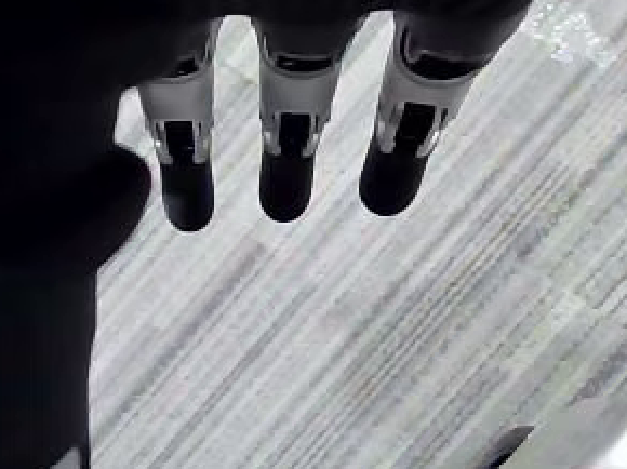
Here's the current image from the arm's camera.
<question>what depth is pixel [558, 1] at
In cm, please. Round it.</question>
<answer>66 cm</answer>
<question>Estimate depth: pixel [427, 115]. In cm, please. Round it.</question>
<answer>15 cm</answer>
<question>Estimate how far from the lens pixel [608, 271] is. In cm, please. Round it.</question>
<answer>58 cm</answer>
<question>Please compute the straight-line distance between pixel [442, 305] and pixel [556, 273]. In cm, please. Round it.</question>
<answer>10 cm</answer>
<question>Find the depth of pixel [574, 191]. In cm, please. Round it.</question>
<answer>61 cm</answer>
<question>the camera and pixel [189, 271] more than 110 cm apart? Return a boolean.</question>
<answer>false</answer>
